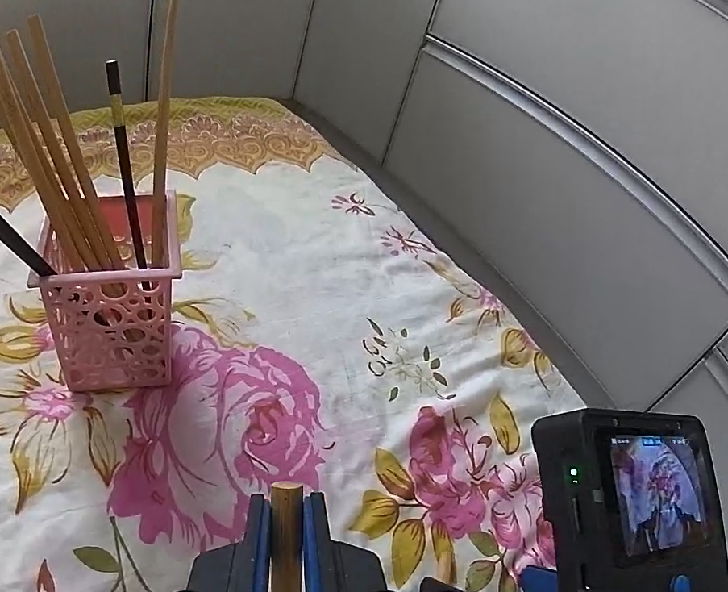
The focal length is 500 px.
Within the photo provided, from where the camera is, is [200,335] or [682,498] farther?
[200,335]

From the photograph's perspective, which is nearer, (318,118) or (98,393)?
(98,393)

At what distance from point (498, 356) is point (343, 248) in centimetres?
16.4

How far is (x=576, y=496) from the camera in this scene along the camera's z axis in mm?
141

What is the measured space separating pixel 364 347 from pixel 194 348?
0.401 feet

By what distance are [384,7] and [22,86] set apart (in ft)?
2.998

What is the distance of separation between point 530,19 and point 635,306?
0.487m

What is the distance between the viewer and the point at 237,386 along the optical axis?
309 mm

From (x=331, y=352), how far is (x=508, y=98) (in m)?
0.653

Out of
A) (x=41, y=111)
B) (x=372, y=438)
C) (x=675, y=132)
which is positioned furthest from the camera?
(x=675, y=132)

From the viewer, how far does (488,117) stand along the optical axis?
2.766ft

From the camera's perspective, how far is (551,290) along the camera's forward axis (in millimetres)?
834

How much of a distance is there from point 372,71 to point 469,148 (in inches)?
12.17

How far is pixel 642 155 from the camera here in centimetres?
63.8

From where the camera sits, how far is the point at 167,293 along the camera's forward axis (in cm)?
24.0

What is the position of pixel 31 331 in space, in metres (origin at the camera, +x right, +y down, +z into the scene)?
(-0.226, 0.016, 0.287)

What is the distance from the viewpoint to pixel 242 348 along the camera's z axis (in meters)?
0.333

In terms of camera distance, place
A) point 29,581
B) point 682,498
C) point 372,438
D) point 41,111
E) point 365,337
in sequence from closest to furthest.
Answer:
point 682,498 < point 29,581 < point 41,111 < point 372,438 < point 365,337

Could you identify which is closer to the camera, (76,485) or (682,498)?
(682,498)

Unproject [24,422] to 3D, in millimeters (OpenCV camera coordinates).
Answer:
(-203, 69, 241)

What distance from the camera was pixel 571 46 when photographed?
0.672 meters

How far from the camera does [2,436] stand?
0.752 feet

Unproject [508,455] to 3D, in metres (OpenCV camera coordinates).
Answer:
(0.105, 0.108, 0.330)
